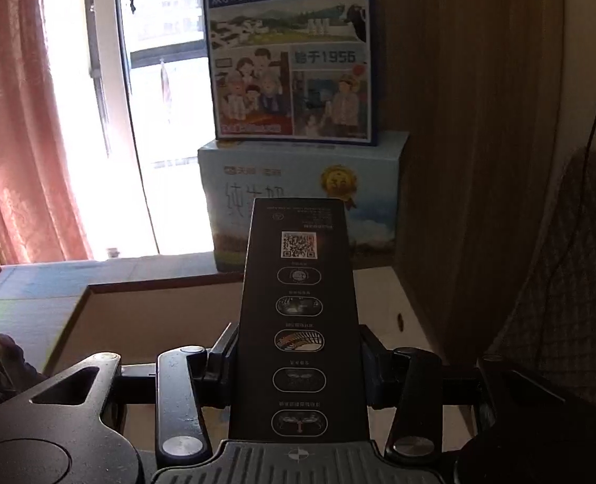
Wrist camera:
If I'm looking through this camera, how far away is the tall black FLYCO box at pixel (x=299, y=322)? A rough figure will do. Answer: 122 millimeters, roughly.
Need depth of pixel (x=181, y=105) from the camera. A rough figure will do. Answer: Approximately 1537 millimeters.
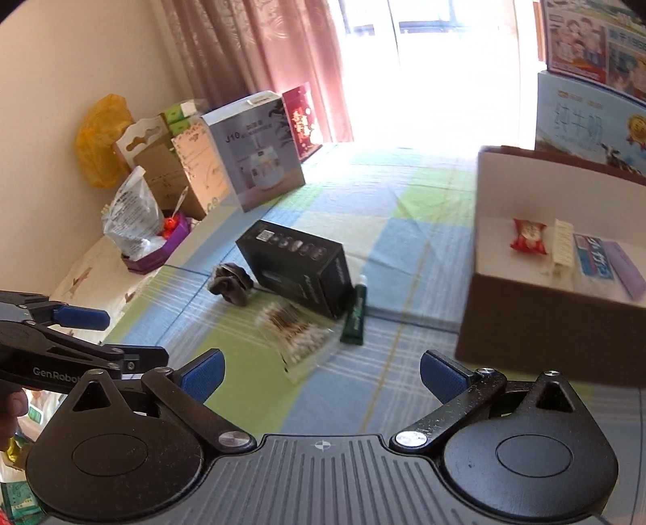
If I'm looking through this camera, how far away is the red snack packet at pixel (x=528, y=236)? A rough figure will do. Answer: 314 millimeters, roughly.
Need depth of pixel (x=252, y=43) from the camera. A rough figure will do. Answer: Approximately 1169 millimeters.
